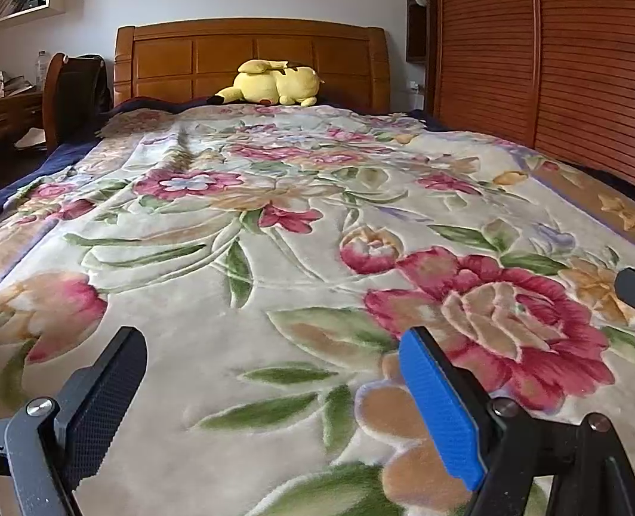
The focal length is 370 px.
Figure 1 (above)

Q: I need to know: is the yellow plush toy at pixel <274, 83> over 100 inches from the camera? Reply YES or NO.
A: NO
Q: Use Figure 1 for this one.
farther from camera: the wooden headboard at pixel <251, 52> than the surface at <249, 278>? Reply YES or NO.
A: YES
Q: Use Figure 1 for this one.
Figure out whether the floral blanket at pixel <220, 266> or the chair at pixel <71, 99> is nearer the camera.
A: floral blanket
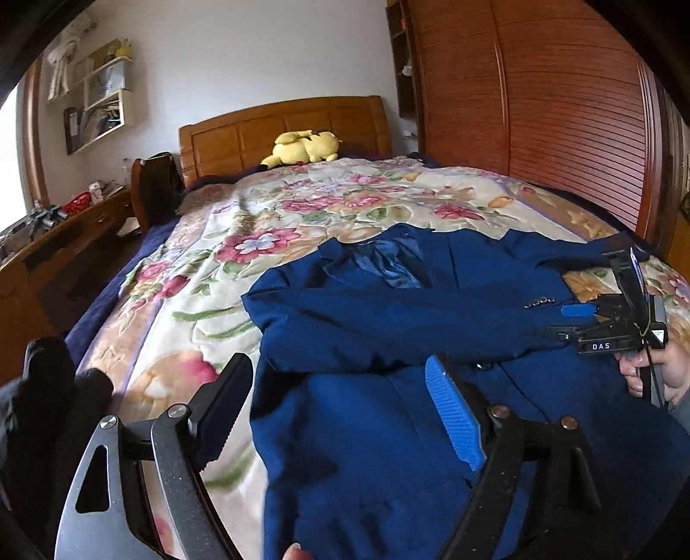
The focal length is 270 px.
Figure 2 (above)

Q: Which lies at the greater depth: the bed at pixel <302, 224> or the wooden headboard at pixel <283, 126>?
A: wooden headboard
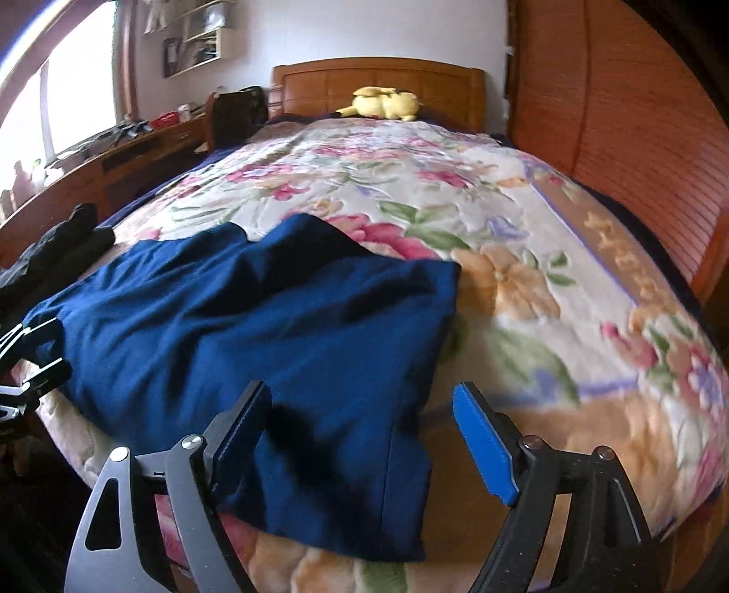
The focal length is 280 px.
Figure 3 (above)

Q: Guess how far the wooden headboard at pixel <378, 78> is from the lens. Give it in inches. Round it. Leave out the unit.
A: 52
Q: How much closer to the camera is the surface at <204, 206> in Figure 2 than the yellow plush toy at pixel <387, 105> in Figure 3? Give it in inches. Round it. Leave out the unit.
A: 6
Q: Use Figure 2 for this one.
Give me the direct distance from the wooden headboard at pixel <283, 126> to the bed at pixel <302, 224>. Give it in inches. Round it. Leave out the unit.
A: 48
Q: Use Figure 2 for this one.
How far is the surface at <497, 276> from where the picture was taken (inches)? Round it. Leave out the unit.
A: 14
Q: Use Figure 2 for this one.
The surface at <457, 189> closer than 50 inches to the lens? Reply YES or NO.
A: YES
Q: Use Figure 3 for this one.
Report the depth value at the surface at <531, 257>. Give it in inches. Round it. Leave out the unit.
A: 13
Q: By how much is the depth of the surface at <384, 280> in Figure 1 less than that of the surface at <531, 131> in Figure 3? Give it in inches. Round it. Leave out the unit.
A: 22
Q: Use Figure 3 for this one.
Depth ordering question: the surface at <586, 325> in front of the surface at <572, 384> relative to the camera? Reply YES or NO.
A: NO
